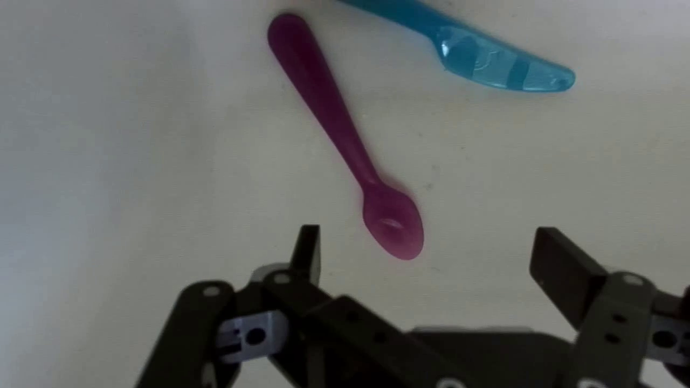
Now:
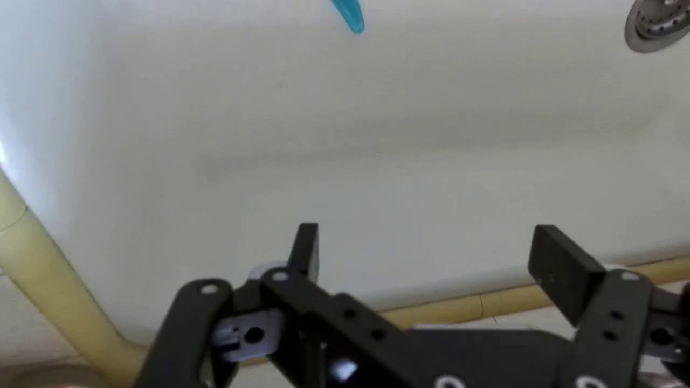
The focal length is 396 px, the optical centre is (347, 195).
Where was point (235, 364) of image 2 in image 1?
on the gripper
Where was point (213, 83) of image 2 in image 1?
[325, 172]
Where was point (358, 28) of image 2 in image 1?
[562, 91]
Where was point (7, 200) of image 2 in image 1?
out of view
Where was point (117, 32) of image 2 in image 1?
[204, 96]
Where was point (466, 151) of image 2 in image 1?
out of view
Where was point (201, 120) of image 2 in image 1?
hidden
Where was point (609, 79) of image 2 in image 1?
out of view
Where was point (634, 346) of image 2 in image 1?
on the gripper
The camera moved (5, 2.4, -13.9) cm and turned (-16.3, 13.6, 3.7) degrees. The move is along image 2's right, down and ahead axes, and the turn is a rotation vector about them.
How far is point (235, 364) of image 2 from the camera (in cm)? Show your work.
Match in image 1: it moves with the camera, so can't triangulate
Estimated depth ≈ 11.5 cm
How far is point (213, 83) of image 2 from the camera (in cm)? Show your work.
Match in image 1: (325, 172)
Lens distortion: small
Corrected for the turn = (325, 172) rotated by (16.3, -13.6, -3.7) degrees = (217, 54)
Disparity in y = 54 - 83 = -29 px
Pixels from centre = 54 - 195 = -141 px
Depth = (focal length · move down - pixels from centre · move ahead) / disparity = (396 · 2.4 - (-141) · (-13.9)) / (-29) = (950.4 - 1959.9) / (-29) = -1009.5 / (-29) = 34.8 cm
